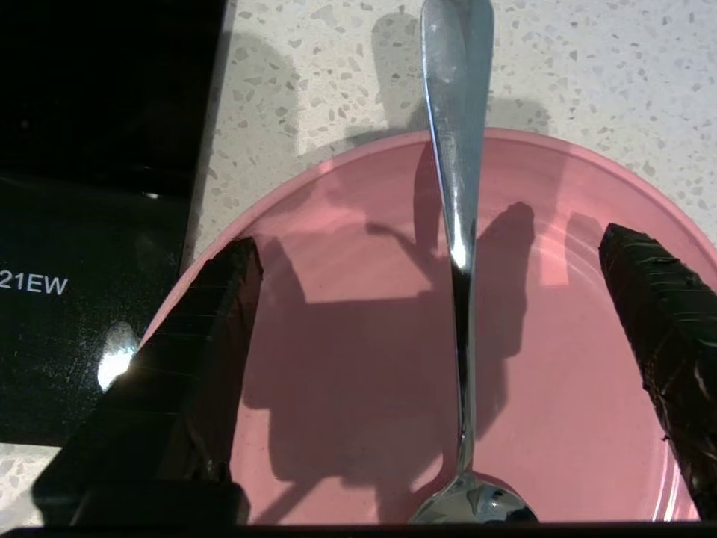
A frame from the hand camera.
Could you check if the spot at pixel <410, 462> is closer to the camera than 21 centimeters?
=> yes
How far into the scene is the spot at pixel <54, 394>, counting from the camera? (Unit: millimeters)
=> 139 millimeters
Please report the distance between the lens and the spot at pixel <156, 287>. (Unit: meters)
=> 0.144 meters
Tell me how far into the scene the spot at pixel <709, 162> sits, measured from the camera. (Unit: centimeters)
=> 18.0 centimeters
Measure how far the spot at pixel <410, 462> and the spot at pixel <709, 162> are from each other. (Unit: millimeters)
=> 160 millimeters
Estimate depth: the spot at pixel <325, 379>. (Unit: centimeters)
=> 15.2 centimeters
